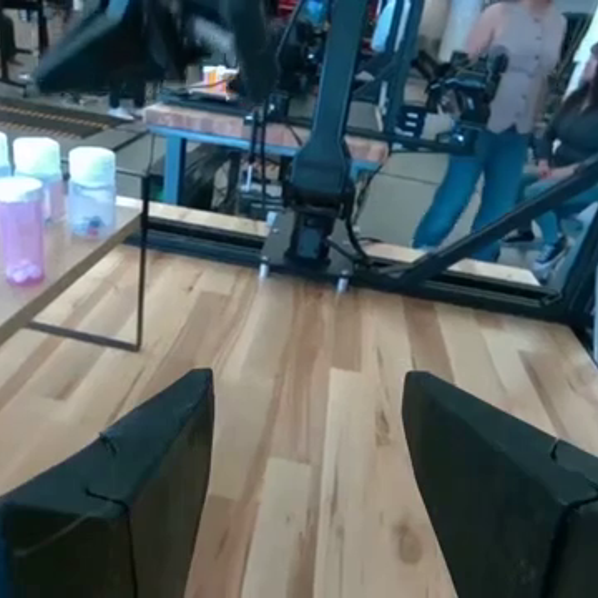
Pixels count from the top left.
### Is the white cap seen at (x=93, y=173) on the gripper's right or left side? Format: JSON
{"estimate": "left"}

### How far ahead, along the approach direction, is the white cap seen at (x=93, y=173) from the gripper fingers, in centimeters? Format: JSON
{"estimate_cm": 32}

